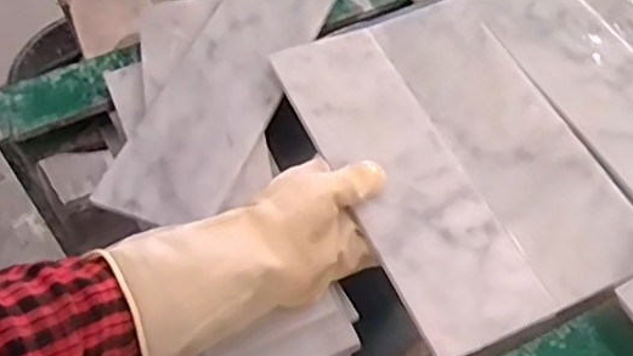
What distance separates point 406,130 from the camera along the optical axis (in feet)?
1.958

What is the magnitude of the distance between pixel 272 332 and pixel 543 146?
264 mm

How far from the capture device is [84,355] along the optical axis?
38.5 cm

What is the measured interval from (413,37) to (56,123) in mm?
332

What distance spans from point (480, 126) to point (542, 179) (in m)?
0.069

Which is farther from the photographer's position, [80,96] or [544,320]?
[80,96]

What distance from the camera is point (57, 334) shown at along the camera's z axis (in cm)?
37.7

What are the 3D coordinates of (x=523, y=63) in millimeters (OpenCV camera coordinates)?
(184, -102, 641)

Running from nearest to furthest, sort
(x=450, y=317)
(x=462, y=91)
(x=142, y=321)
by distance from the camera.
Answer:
(x=142, y=321) < (x=450, y=317) < (x=462, y=91)

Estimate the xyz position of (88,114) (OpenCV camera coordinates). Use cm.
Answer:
(-21.0, -5.8, 67.1)

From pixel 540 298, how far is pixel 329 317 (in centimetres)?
15.3

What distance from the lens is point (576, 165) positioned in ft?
1.889

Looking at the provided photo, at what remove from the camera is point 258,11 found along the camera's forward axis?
67.3cm

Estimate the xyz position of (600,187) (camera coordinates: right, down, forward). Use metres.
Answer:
(0.221, 0.008, 0.561)

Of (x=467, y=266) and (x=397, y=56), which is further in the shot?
(x=397, y=56)

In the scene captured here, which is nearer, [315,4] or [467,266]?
[467,266]

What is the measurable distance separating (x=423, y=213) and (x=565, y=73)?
7.95 inches

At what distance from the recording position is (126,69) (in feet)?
2.205

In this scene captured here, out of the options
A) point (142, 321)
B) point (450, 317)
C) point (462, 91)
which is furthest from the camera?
point (462, 91)

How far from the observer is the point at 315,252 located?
499 millimetres

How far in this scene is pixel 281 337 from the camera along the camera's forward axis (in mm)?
532

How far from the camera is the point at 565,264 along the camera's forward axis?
1.751 ft

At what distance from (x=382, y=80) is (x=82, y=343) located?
348mm
